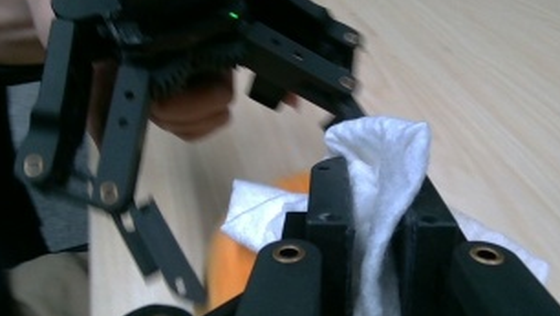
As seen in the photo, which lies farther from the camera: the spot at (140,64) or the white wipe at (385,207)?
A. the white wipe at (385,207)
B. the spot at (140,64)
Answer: B
